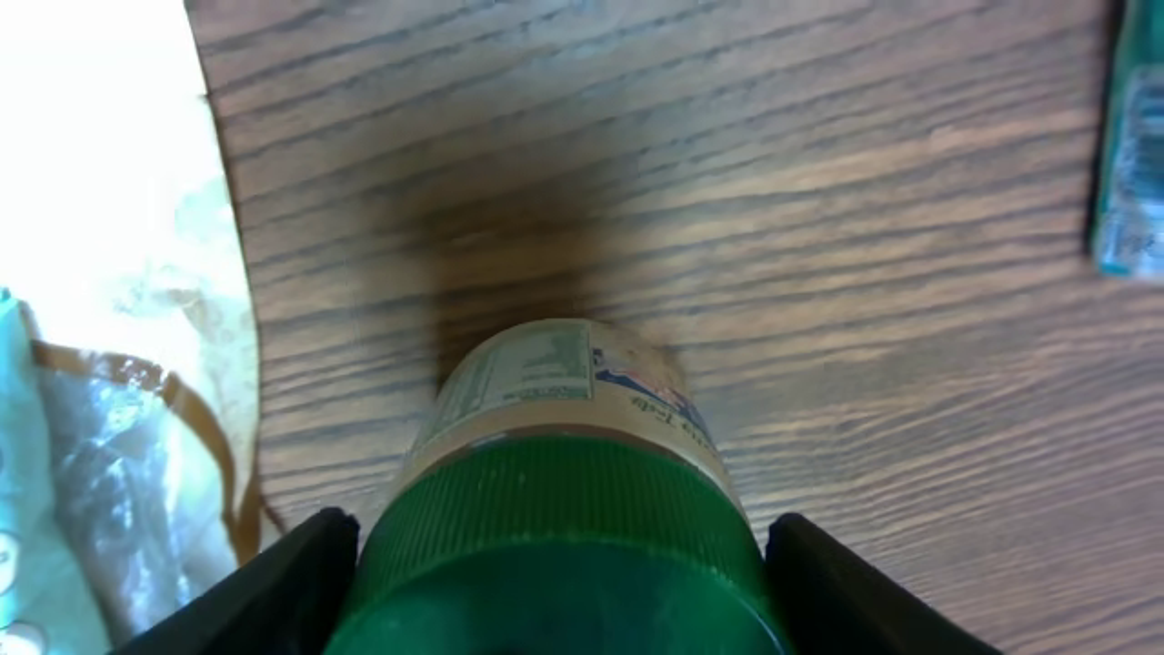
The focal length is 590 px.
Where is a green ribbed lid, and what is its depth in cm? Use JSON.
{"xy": [564, 544], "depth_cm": 7.0}
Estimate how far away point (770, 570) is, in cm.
9.1
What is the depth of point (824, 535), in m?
0.082
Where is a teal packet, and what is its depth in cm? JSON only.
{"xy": [1130, 202], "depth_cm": 13.8}
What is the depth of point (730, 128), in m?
0.136
